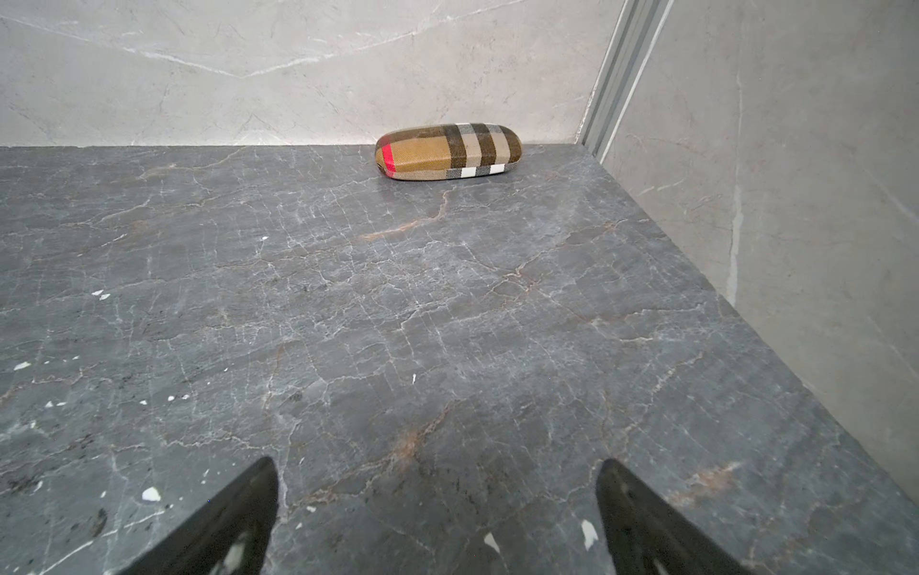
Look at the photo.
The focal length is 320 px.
### Before I pick it up, is the plaid case wider than 100 mm? Write 1 for yes and 0 for no.
0

### wondering how long the plaid case is
About 159 mm.

### How far away from the viewer does the plaid case sit?
About 333 mm.

